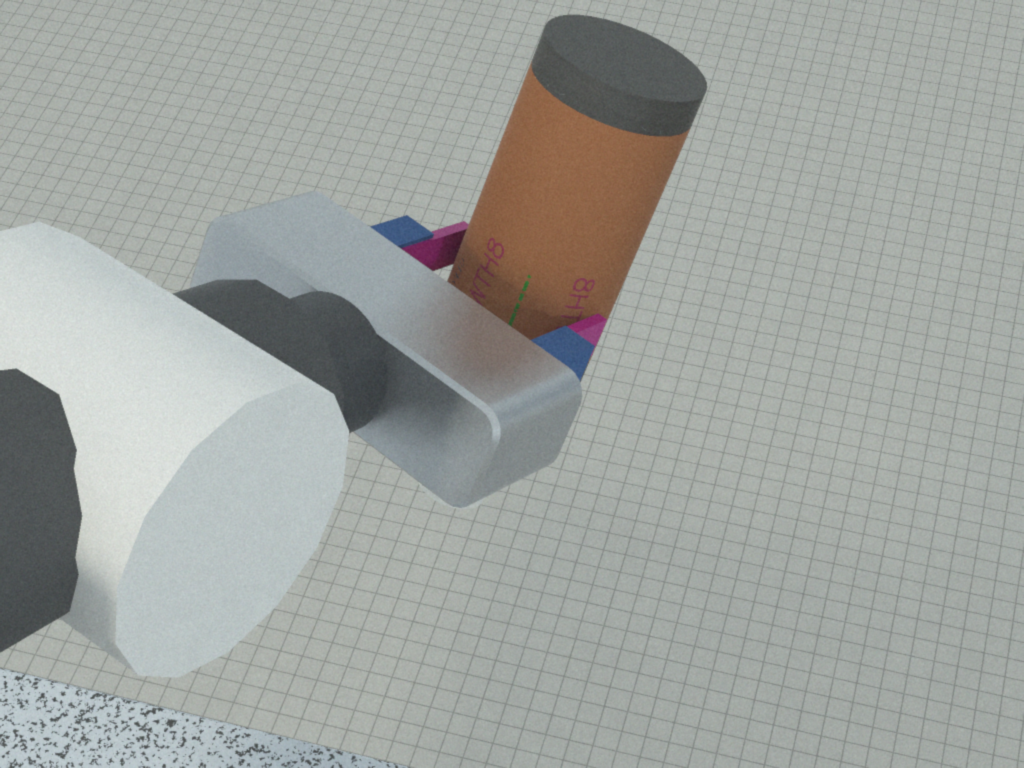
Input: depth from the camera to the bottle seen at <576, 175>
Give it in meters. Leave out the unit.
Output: 0.81
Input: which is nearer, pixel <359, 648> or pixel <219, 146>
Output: pixel <359, 648>
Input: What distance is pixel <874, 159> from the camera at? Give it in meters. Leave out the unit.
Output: 2.66
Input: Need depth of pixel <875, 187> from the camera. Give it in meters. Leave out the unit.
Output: 2.62
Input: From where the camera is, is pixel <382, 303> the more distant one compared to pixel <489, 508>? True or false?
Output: false
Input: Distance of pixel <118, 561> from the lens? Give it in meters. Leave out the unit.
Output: 0.61
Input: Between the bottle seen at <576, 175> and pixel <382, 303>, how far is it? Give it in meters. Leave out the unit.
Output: 0.09
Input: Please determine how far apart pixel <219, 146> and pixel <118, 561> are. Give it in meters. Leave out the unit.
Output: 2.10
